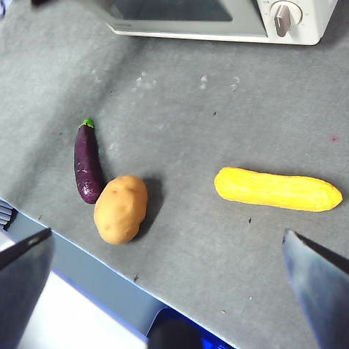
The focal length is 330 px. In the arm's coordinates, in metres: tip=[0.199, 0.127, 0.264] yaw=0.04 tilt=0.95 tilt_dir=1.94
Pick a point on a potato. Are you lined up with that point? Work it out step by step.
Potato: pixel (121, 208)
Going straight down, the gripper lands at: (269, 310)
Gap right in the picture ≈ -0.156 m
Gap up in the picture ≈ 0.119 m
Picture right, in the arm's axes = (cos(yaw), sin(yaw)) = (cos(0.04), sin(0.04)) = (0.999, 0.040)
Picture up, in the arm's axes = (-sin(yaw), cos(yaw)) = (-0.040, 0.999)
Move = gap right * picture right + gap up * picture up = -0.156 * (0.999, 0.040) + 0.119 * (-0.040, 0.999) = (-0.161, 0.113) m
New position = tip + move = (0.199, 0.127) + (-0.161, 0.113) = (0.038, 0.240) m
Distance to move = sqrt((-0.161)^2 + 0.113^2) = 0.197 m
Lined up (within 0.02 m)? 0.197 >= 0.02, so no
